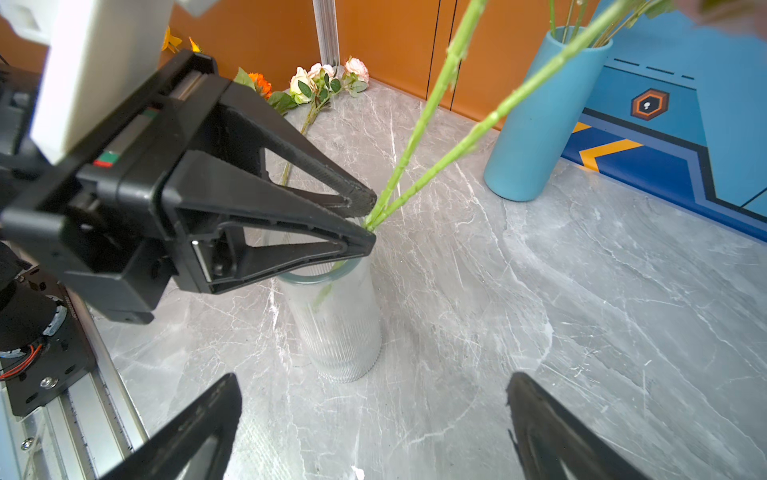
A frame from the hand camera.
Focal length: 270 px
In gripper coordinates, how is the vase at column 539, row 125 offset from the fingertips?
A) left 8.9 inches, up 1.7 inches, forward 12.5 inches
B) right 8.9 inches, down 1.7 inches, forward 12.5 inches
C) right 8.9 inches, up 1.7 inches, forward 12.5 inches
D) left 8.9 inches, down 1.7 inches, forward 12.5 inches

C) right 8.9 inches, up 1.7 inches, forward 12.5 inches

